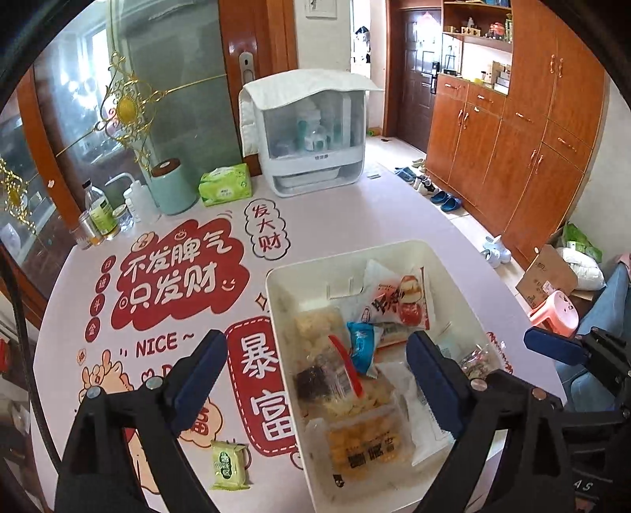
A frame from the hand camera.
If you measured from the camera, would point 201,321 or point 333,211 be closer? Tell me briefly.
Point 201,321, it seems.
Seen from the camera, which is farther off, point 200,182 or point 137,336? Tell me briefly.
Point 200,182.
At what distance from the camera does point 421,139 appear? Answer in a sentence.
Point 421,139 sits about 93.7 inches away.
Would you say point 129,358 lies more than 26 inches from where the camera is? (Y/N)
N
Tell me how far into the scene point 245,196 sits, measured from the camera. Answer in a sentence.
I'd say 22.7 inches.
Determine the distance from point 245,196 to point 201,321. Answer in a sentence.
They're about 13.5 inches apart.
